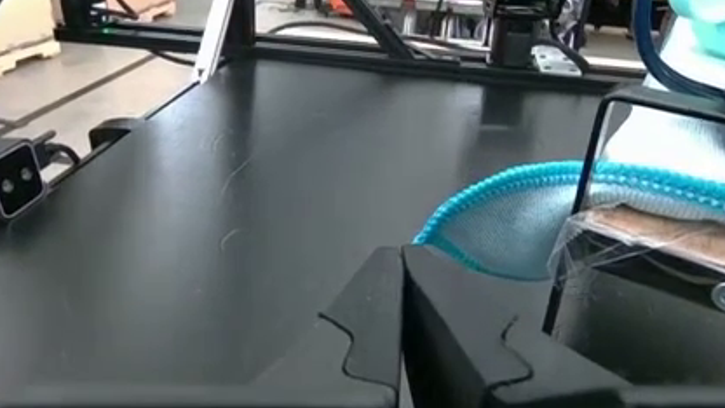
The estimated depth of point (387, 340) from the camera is 2.7 in.
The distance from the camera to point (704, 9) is 10.3 in.
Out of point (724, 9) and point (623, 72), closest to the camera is point (724, 9).
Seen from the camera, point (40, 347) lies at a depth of 11.3 in.
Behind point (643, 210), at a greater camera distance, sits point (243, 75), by 21.1 in.
